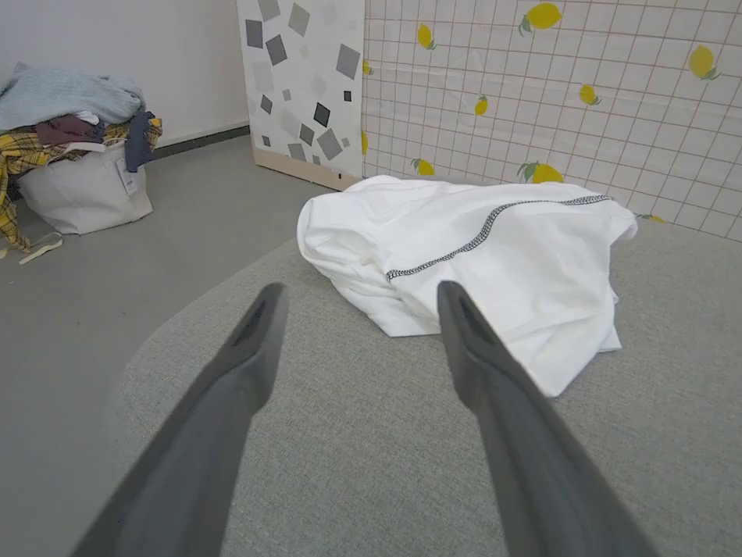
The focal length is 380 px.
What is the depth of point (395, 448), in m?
0.22
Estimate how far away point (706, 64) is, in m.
0.69
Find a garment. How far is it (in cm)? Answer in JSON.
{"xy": [396, 235], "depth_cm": 33.3}
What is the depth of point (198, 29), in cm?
160.6
